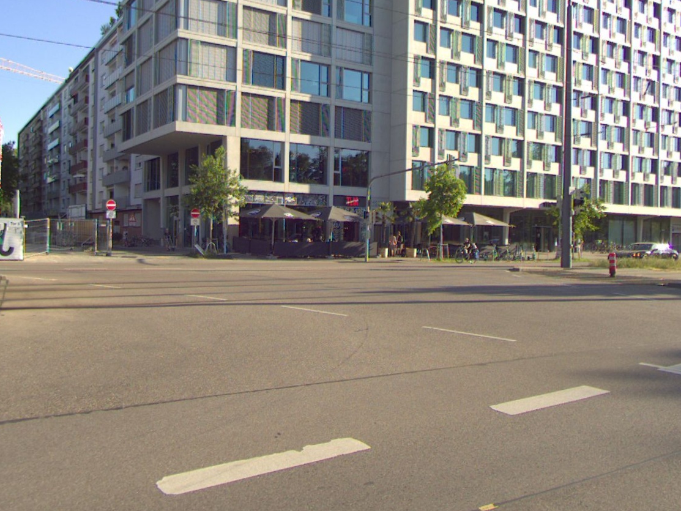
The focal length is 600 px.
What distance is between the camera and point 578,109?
64.4 metres

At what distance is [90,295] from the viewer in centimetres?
1109

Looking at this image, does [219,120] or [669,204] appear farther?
[669,204]

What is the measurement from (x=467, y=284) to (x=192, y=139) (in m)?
35.6

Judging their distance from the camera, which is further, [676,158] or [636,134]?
[676,158]

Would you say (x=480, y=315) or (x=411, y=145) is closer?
(x=480, y=315)

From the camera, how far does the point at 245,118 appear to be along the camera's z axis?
4387cm

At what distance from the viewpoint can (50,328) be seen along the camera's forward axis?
739 cm

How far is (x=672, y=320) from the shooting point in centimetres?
1058

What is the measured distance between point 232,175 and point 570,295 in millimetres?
28129

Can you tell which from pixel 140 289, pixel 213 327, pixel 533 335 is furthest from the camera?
pixel 140 289

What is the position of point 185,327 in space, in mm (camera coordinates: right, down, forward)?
(-2128, 944, 8110)

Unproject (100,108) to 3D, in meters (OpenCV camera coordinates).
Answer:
(-30.80, -18.09, 73.65)

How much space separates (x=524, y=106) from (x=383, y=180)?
17587mm

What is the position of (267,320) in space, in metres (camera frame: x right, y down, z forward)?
(-1.08, 0.90, 8.75)

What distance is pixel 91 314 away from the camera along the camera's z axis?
28.7 feet

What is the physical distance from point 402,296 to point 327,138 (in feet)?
121

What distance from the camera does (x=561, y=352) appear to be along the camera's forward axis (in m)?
7.52

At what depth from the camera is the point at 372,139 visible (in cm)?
5087

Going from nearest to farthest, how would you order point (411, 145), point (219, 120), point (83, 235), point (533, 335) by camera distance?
1. point (533, 335)
2. point (83, 235)
3. point (219, 120)
4. point (411, 145)

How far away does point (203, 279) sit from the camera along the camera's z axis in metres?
15.1

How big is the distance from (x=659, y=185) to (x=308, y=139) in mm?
47637

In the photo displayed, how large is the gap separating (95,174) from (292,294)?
7167 centimetres
